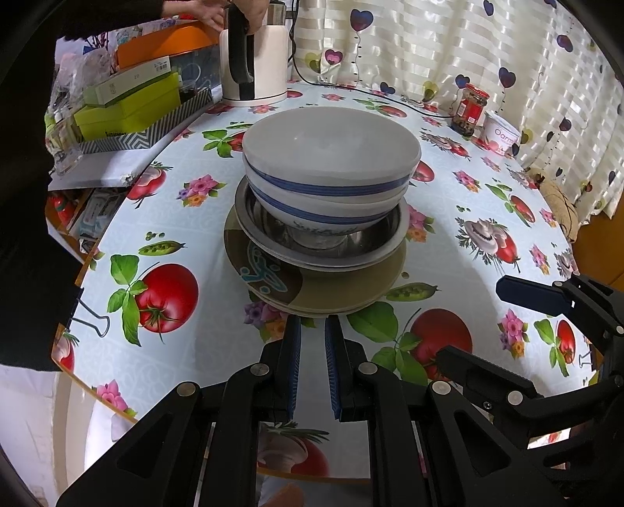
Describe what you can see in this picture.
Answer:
A table covered with a white cloth printed with tomatoes, pea pods and flowers holds a stack of dishes, with the dark jaws of a gripper in front of it. Behind the stack, a person's hands are near a light-coloured kettle with a black handle, and a small jar and a white tub sit near a curtain decorated with hearts. On the left, a cluttered side surface holds a bright green box and other items.
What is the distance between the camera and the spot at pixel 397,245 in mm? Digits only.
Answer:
149
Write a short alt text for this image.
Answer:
A gripper faces a stack of bowls and a plate on a table with a vegetable-print tablecloth.
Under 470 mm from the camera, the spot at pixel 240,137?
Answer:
yes
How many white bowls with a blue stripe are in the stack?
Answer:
There are two white bowls with a blue stripe.
